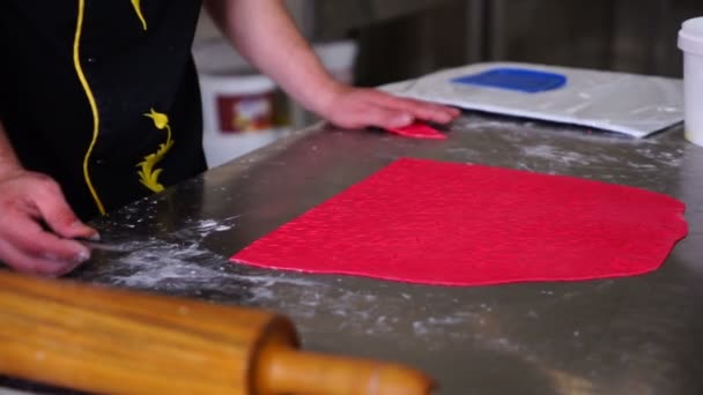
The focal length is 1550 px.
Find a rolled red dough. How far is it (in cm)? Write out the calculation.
Pixel: (478, 228)
Edges: (235, 255), (686, 224)
Size in the image = √((686 - 235)² + (255 - 224)²) = 452 px
Real size ≈ 47.7 cm
Depth = focal length × real size / size in the image = 1550 × 47.7 / 452 = 163.6 cm
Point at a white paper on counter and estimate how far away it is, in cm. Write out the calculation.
Pixel: (565, 102)
Edges: (383, 86), (681, 106)
Size in the image = √((681 - 383)² + (106 - 86)²) = 299 px
Real size ≈ 39.7 cm
Depth = focal length × real size / size in the image = 1550 × 39.7 / 299 = 205.8 cm
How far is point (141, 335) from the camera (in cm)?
126.6
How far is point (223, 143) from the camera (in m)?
3.020
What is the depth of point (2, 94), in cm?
184.9
